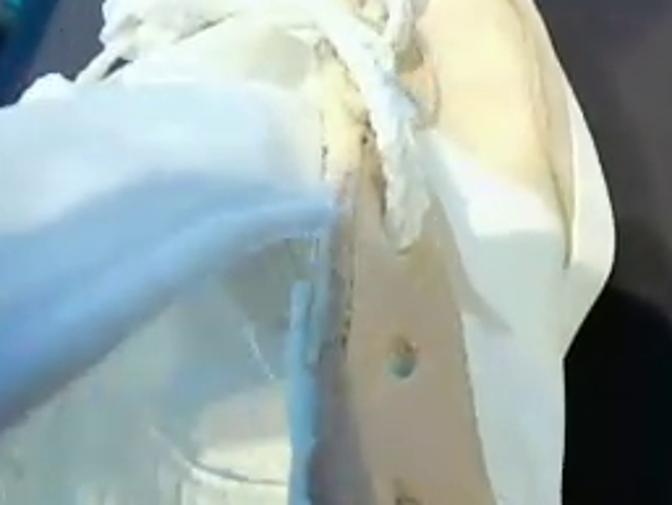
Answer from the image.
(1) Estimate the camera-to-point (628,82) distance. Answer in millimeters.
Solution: 147 mm
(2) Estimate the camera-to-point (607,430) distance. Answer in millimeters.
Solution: 133 mm
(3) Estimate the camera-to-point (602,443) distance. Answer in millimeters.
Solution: 133 mm
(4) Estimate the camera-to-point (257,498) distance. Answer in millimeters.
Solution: 189 mm
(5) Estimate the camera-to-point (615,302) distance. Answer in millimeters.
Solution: 138 mm
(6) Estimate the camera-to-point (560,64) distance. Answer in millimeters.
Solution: 157 mm
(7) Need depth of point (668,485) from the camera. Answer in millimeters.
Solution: 123 mm
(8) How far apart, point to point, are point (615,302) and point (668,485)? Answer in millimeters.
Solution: 56 mm
